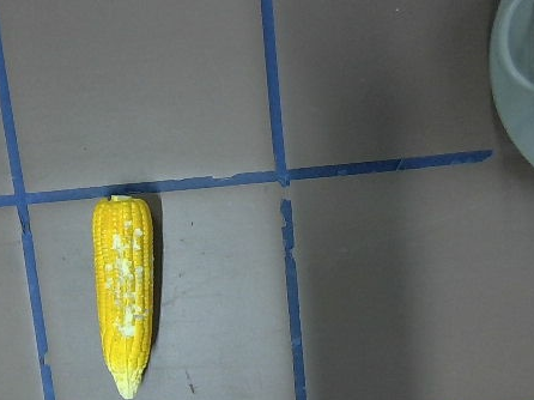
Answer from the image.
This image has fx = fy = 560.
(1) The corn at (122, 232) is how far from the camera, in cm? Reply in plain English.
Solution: Depth: 45.8 cm.
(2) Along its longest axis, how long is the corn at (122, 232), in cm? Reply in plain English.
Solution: Best guess, 18.1 cm.
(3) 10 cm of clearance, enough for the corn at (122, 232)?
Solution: yes
